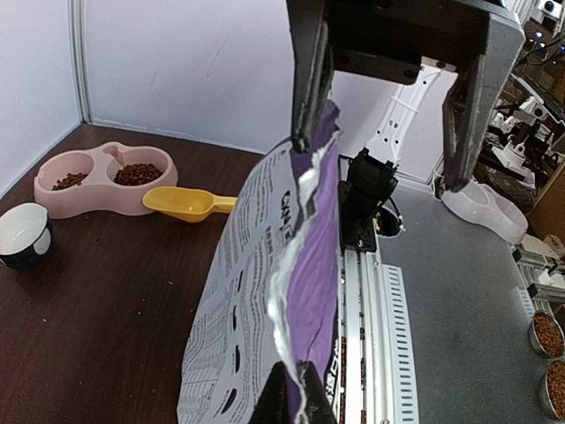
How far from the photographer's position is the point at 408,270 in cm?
52.2

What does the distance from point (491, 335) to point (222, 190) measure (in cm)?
59.4

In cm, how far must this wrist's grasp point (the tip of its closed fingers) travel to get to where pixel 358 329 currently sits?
35.8

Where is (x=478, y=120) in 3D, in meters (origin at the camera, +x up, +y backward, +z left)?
(0.039, -0.095, -0.073)

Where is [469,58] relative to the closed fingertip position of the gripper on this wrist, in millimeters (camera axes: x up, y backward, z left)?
(130, -16, -84)

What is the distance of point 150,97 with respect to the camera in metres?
0.673

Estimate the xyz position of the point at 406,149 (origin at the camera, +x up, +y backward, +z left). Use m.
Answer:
(0.183, -0.708, -0.297)

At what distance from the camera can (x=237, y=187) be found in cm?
59.0

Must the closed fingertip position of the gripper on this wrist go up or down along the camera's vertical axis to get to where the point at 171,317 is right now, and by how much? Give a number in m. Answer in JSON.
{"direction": "down", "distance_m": 0.079}

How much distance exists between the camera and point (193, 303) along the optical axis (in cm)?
39.3

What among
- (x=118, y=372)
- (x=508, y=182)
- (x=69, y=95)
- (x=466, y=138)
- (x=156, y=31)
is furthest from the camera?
(x=508, y=182)

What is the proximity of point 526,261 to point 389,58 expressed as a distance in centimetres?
76.3

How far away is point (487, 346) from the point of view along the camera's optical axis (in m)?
0.424

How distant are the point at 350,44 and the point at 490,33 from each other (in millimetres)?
76

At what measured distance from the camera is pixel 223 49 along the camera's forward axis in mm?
585

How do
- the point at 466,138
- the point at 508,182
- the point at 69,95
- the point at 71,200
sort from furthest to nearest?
the point at 508,182 > the point at 69,95 > the point at 71,200 > the point at 466,138

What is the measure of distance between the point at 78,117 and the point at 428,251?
97.2cm

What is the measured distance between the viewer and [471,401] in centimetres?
34.6

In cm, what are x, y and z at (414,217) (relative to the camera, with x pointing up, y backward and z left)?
(0.8, -64.1, -28.4)

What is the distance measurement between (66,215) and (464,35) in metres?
0.594

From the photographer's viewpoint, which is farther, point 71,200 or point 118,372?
point 71,200

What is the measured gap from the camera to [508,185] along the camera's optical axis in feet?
4.025

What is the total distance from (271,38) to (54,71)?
0.548 meters

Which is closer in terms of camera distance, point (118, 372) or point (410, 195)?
point (118, 372)

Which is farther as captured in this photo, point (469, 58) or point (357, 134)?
point (357, 134)

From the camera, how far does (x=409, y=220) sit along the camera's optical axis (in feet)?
2.067

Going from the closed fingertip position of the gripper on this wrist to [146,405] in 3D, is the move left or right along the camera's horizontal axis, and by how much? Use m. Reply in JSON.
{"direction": "left", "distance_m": 0.173}
